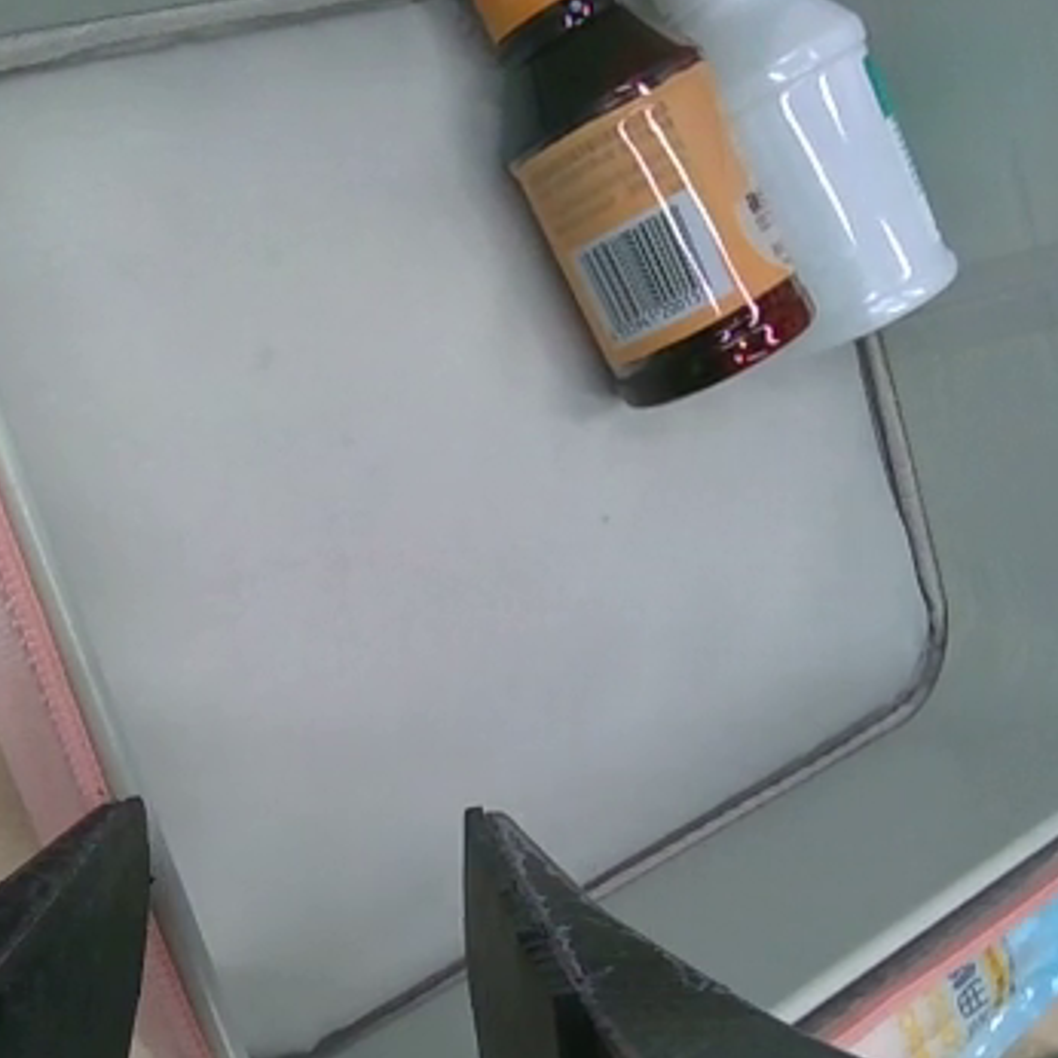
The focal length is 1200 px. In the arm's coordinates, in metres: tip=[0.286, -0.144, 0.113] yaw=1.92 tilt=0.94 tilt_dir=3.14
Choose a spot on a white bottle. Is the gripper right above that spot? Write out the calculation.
White bottle: pixel (802, 90)
Going straight down, the gripper lands at: (108, 763)
Error right in the image ≈ 0.137 m
Error up in the image ≈ 0.145 m
Image right, in the arm's axes = (cos(yaw), sin(yaw)) = (cos(1.92), sin(1.92)) = (-0.342, 0.940)
Image up, in the arm's axes = (-sin(yaw), cos(yaw)) = (-0.940, -0.342)
Move = error right × image right + error up × image up = 0.137 × (-0.342, 0.940) + 0.145 × (-0.940, -0.342) = (-0.183, 0.079) m
Goal = tip + move = (0.286, -0.144) + (-0.183, 0.079) = (0.103, -0.065) m
Distance to move = √((-0.183)² + 0.079²) = 0.199 m
Lined up (within 0.02 m)? 0.199 ≥ 0.02, so no
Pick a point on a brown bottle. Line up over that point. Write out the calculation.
Brown bottle: pixel (631, 181)
Going straight down, the gripper lands at: (108, 763)
Error right in the image ≈ 0.094 m
Error up in the image ≈ 0.119 m
Image right, in the arm's axes = (cos(yaw), sin(yaw)) = (cos(1.92), sin(1.92)) = (-0.342, 0.940)
Image up, in the arm's axes = (-sin(yaw), cos(yaw)) = (-0.940, -0.342)
Move = error right × image right + error up × image up = 0.094 × (-0.342, 0.940) + 0.119 × (-0.940, -0.342) = (-0.144, 0.048) m
Goal = tip + move = (0.286, -0.144) + (-0.144, 0.048) = (0.142, -0.096) m
Distance to move = √((-0.144)² + 0.048²) = 0.152 m
Already lined up (within 0.02 m)? 0.152 ≥ 0.02, so no
